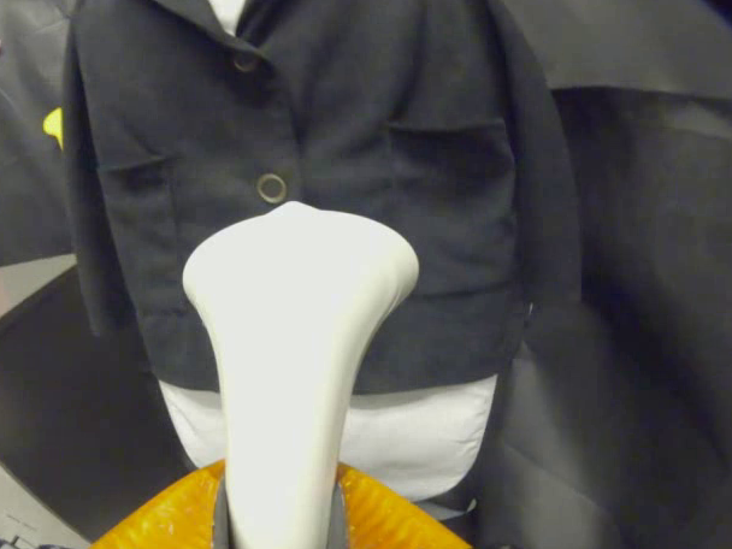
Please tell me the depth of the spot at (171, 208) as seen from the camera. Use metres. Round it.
About 0.30 m from the camera.

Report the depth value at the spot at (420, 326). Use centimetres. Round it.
I'd say 32 cm.

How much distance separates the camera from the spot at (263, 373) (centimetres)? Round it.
Looks like 12 cm.

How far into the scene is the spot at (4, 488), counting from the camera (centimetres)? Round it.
Roughly 21 cm from the viewpoint.

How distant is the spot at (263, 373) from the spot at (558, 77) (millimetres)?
Just about 539 mm.

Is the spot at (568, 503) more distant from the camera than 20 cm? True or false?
true

